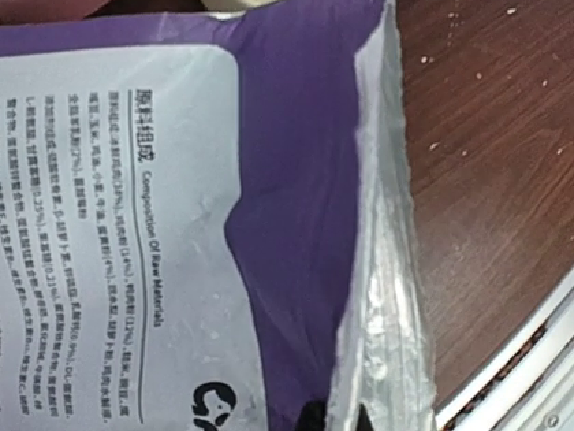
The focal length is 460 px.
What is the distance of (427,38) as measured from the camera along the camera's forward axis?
0.952ft

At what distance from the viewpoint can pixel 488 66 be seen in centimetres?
29.7

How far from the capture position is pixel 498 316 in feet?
0.905

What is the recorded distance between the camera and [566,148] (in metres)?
0.302

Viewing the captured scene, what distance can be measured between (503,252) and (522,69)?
0.141 meters

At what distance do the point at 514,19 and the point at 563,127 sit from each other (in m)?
0.094

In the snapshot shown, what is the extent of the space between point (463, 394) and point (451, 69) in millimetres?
218

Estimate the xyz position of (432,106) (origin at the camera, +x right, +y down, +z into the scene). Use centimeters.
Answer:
(9.5, -7.1, 28.5)

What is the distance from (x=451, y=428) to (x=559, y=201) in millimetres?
178

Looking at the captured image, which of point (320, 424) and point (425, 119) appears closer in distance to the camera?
point (320, 424)

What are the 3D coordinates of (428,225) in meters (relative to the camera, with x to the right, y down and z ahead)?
(0.087, 0.006, 0.274)

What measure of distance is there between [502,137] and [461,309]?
0.123m

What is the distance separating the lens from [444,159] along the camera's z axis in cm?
28.1

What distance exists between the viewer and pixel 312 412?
0.087 m

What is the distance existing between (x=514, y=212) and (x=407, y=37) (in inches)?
5.53

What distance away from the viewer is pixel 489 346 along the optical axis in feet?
0.893

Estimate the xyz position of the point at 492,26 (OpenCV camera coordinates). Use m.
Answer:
(0.154, -0.142, 0.303)

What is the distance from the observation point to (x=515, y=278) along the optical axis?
0.281 m

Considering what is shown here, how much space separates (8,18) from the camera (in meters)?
0.210
